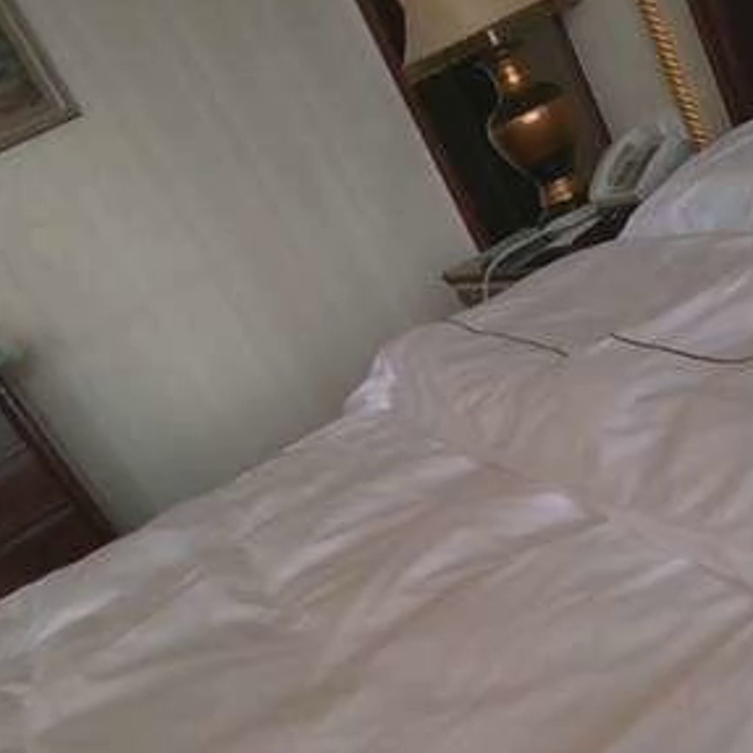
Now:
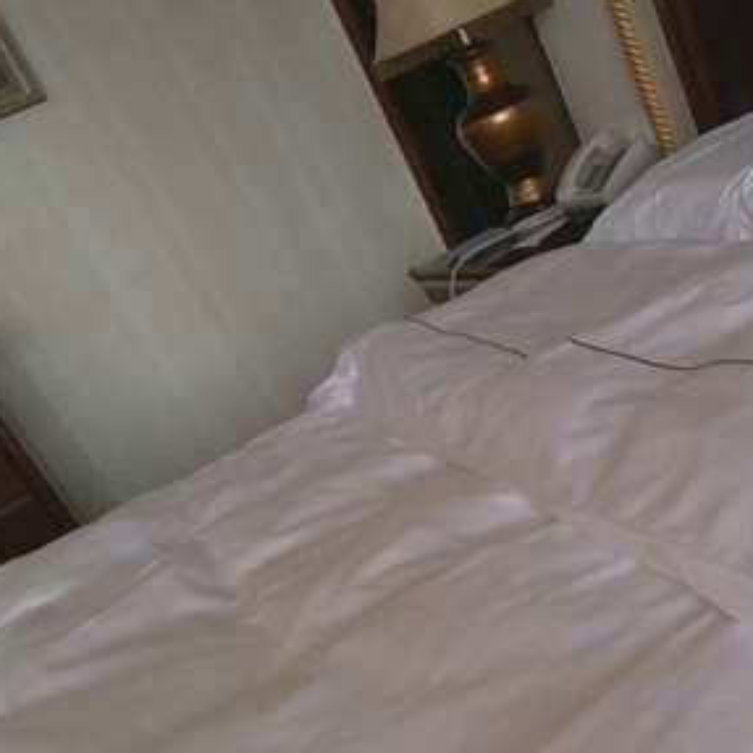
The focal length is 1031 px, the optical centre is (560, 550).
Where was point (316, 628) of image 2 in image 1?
[360, 633]
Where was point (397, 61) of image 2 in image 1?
[425, 64]
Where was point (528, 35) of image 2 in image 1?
[557, 33]
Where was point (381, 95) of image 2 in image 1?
[410, 99]
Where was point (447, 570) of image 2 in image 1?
[492, 572]
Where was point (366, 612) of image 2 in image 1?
[410, 617]
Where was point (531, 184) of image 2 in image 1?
[563, 184]
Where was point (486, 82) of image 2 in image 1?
[516, 82]
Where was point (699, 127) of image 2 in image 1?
[733, 119]
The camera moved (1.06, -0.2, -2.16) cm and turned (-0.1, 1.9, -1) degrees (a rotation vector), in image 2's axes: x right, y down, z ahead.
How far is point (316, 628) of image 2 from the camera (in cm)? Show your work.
Same point in image 1: (360, 633)
Lens distortion: small
With the camera's turn undone = (360, 633) rotated by (0.1, -1.9, 1) degrees = (323, 628)
Parallax in x = 323 - 316 = 7 px, too small to triangulate
Depth by eye: about 88.1 cm
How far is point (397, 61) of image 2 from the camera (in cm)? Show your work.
Same point in image 1: (425, 64)
Lens distortion: small
With the camera's turn undone = (425, 64) rotated by (0.1, -1.9, 1) degrees = (399, 57)
Parallax in y = 57 - 61 = -4 px, too small to triangulate
Depth by eye: about 233.7 cm
